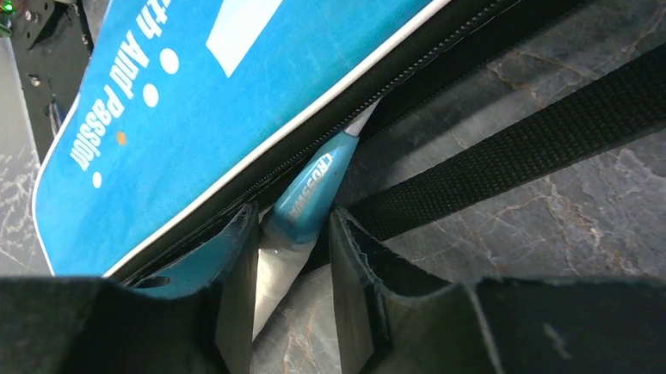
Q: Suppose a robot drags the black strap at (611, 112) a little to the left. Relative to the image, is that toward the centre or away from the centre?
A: toward the centre
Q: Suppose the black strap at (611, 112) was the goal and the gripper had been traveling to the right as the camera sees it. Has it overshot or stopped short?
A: stopped short
